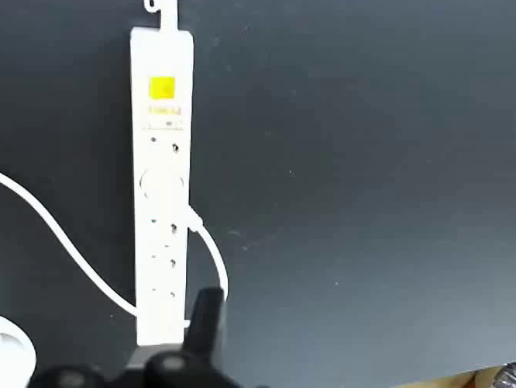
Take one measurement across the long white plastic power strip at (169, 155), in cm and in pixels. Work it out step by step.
True size ≈ 4.9 cm
Edge pixels: (133, 155), (189, 155)
Size in the image = 189 - 133 = 56 px
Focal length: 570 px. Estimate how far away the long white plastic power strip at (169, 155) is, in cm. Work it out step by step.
Depth = focal length · true size / size in the image = 570 · 4.9 / 56 = 49.9 cm
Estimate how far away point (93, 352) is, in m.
0.658
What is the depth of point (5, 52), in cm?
46.6
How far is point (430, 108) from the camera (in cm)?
57.3
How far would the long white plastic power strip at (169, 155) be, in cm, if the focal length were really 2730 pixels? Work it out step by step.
Depth = focal length · true size / size in the image = 2730 · 4.9 / 56 = 238.9 cm
